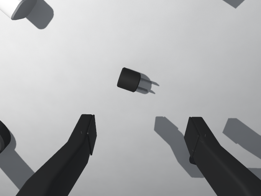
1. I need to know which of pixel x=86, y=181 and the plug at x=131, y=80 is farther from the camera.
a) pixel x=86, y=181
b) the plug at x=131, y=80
a
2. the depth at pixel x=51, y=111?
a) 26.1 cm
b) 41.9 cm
a
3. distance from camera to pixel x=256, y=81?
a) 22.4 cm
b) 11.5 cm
a
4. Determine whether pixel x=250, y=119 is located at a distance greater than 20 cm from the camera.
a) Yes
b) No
a
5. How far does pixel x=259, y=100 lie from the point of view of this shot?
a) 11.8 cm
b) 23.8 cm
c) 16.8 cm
b
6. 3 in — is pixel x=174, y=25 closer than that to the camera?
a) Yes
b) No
b
